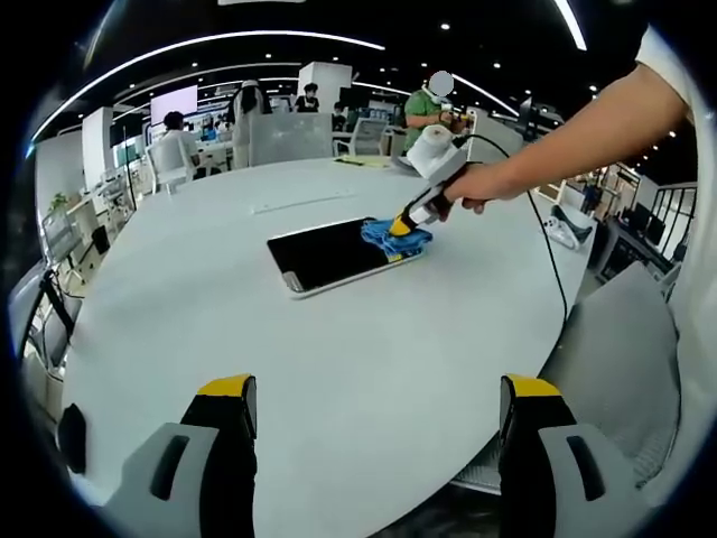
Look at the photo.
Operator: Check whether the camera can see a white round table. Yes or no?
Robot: yes
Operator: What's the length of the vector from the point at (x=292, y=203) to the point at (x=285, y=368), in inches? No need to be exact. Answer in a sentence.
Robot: That's roughly 18 inches.
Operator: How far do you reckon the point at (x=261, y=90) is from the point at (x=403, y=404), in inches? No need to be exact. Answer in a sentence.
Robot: I get 113 inches.
